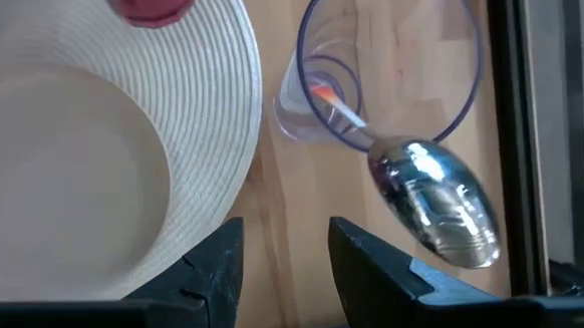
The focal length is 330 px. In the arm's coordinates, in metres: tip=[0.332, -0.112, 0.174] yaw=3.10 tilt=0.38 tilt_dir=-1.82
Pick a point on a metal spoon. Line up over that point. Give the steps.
Metal spoon: at (434, 205)
Spot straight below the gripper: (260, 204)
Offset right in the picture ≈ 0.052 m
Offset up in the picture ≈ 0.010 m
Picture right, in the arm's axes = (cos(yaw), sin(yaw)) = (cos(3.10), sin(3.10)) = (-0.999, 0.042)
Picture up, in the arm's axes = (-sin(yaw), cos(yaw)) = (-0.042, -0.999)
Move = offset right × picture right + offset up × picture up = 0.052 × (-0.999, 0.042) + 0.010 × (-0.042, -0.999) = (-0.052, -0.008) m
New position = tip + move = (0.332, -0.112) + (-0.052, -0.008) = (0.280, -0.120) m
Distance to move = √((-0.052)² + (-0.008)²) = 0.053 m
Lined up to begin with (within 0.02 m)? 0.053 ≥ 0.02, so no
